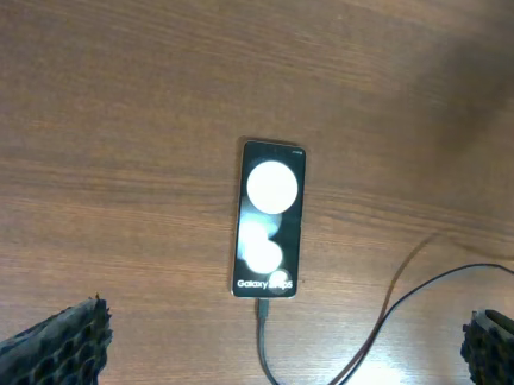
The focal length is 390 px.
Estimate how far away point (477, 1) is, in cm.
54.0
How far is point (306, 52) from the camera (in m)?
0.45
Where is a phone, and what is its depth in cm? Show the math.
Pixel: (273, 176)
Endpoints: (263, 297), (274, 142)
Apparent size = √((274 − 263)² + (297 − 142)²) = 155 px
Actual size ≈ 16.7 cm
Depth = focal length × actual size / apparent size = 390 × 16.7 / 155 = 42.0 cm
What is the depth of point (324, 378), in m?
0.43
